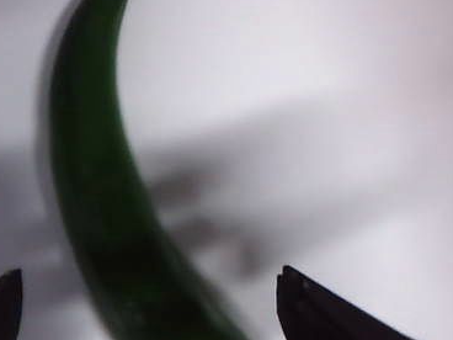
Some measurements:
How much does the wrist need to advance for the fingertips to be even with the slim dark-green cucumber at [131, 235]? 0.018 metres
